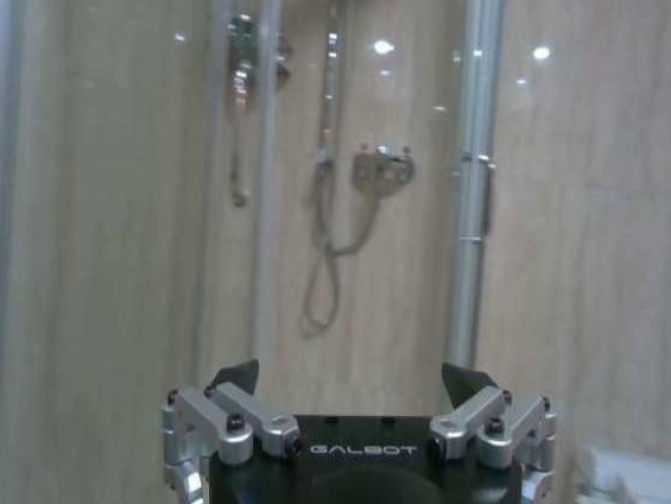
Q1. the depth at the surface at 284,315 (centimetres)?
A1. 137.8 cm

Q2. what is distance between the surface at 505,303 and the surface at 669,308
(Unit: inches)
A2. 19.1 in

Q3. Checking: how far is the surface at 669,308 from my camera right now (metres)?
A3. 1.197 m

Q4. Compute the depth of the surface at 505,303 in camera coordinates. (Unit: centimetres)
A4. 127.4 cm

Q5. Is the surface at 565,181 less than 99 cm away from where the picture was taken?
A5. no

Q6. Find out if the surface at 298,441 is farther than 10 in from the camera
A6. no

